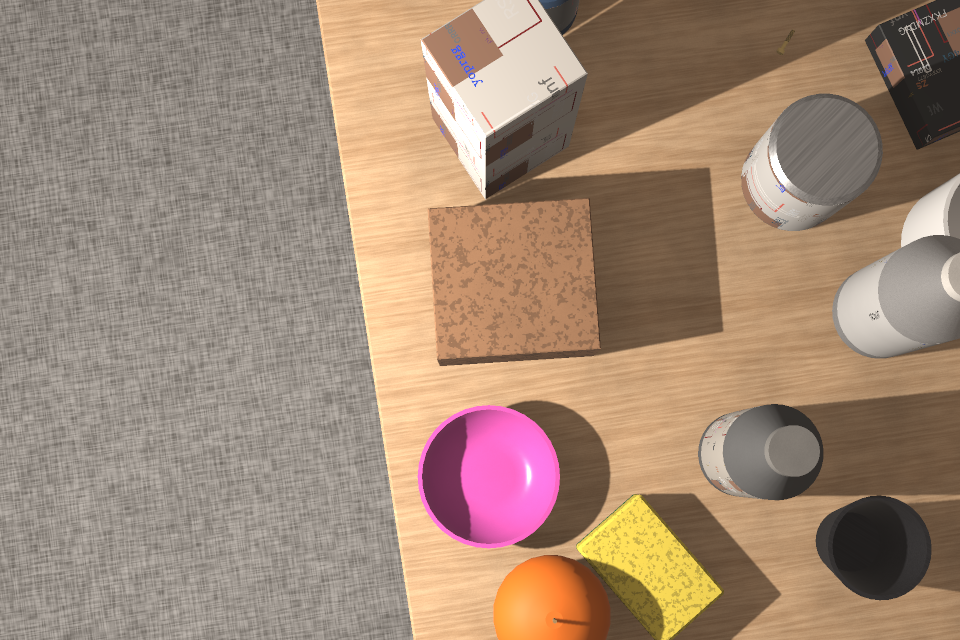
the bowl at (488,476) distance to camera:
101.5 cm
pixel (518,143) depth from viewpoint:
92.1 cm
extra depth of the cup at (875,547) over the box at (503,89):
16.1 cm
distant one of pixel (764,478), pixel (662,419):
pixel (662,419)
the box at (503,89) ↔ the bowl at (488,476) distance:
29.8 cm
